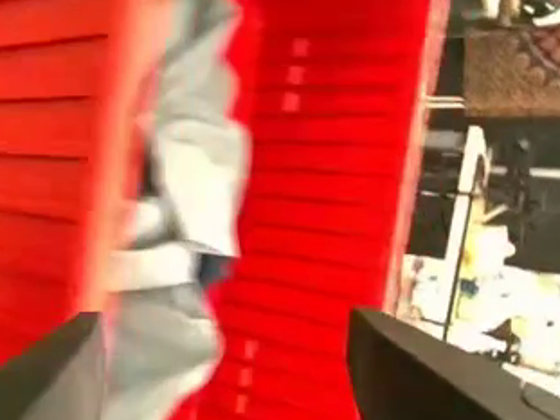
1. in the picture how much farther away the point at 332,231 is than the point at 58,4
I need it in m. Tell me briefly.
0.376 m farther.
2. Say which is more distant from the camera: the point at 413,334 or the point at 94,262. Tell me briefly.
The farther one is the point at 94,262.
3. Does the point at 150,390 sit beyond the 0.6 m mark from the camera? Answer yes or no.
no
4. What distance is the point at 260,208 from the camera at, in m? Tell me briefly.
Its depth is about 0.681 m.
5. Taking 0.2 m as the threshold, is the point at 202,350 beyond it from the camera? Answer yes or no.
yes
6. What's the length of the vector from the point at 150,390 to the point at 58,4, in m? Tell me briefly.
I'd say 0.257 m.
